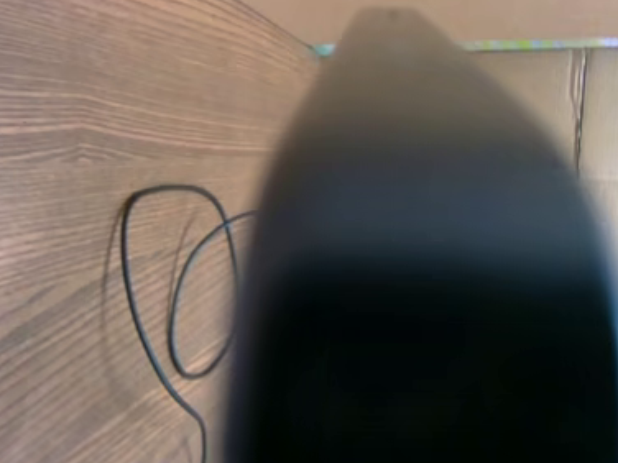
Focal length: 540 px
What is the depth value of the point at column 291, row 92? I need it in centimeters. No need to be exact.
It's 81 cm away.
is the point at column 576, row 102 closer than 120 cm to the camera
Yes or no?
yes
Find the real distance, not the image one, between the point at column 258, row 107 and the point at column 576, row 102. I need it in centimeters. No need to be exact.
Best guess: 52 cm.
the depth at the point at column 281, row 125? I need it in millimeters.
771 mm from the camera.
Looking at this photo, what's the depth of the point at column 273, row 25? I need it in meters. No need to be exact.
I'd estimate 0.74 m.
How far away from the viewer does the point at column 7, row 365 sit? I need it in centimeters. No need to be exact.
That's 32 cm.
